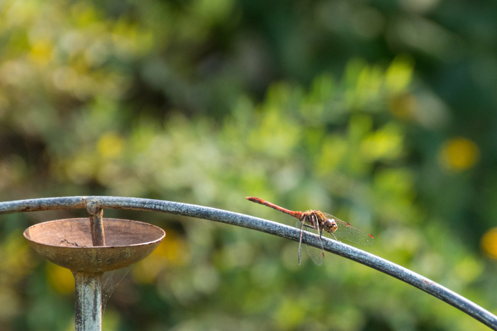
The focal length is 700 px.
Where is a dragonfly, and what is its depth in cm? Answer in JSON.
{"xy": [320, 228], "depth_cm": 33.9}
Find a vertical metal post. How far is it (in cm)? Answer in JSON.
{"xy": [96, 223], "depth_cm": 26.2}
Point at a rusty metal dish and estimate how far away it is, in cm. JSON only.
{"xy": [82, 249], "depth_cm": 24.6}
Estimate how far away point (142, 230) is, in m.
0.27
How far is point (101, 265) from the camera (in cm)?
25.2
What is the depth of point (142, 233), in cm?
27.3
